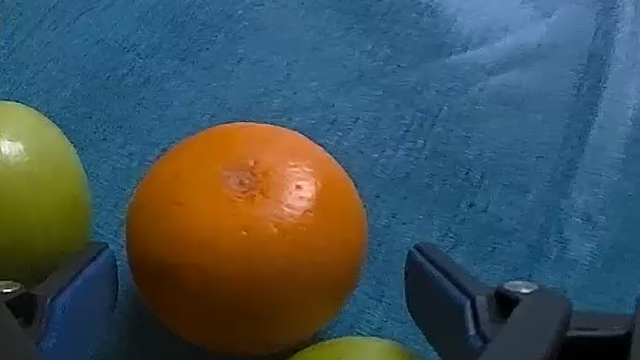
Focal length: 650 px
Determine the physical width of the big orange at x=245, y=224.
Just about 5.6 cm.

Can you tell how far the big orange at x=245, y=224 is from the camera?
It's about 14.0 cm away.

